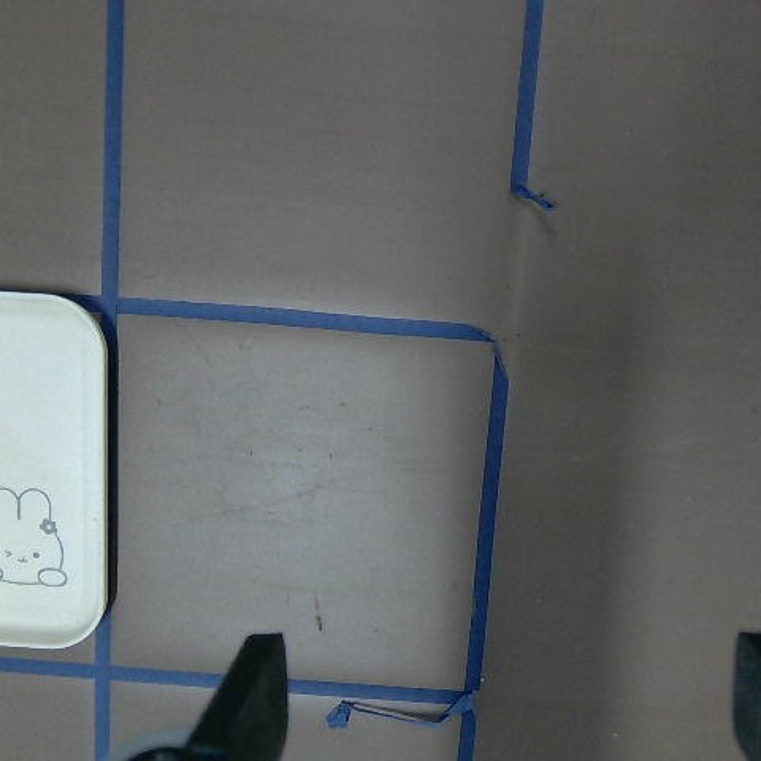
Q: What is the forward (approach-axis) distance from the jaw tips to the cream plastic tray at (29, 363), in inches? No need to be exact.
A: Roughly 12 inches
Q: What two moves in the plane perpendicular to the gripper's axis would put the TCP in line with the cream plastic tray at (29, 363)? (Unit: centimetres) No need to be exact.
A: 28 centimetres to the left; 4 centimetres up
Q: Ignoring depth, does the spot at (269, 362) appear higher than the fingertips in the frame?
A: Yes
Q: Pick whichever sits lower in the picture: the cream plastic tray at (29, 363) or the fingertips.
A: The fingertips
